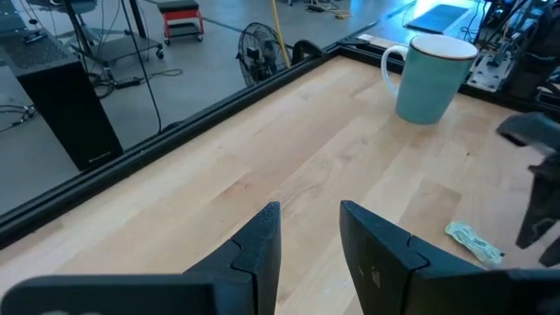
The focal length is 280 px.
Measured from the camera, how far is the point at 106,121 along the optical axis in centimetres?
153.5

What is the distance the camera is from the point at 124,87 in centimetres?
232.4

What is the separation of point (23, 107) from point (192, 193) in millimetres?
2501

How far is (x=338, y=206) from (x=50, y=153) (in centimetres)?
202.3

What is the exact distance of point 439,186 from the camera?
1.213 feet

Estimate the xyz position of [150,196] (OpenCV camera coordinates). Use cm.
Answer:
(-16.1, 4.4, 34.4)

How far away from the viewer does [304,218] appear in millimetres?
327

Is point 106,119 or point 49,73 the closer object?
point 49,73

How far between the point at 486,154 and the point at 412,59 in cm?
18.0

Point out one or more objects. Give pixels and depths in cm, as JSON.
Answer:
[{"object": "teal mug", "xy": [433, 77], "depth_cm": 41.7}]

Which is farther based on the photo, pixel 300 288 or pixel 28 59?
pixel 28 59

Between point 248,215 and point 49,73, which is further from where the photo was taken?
point 49,73

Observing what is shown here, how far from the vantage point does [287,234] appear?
1.016 ft

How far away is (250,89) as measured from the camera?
0.51 m

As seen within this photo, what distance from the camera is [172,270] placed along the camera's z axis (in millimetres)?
276

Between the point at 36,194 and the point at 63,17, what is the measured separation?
2392 millimetres

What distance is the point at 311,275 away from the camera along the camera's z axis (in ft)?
0.91

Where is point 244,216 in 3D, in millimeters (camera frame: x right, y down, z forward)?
(-43, 64, 327)
